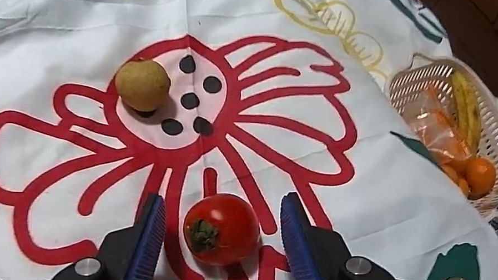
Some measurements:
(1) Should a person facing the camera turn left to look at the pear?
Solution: no
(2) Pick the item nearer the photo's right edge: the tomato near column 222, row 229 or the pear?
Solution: the tomato
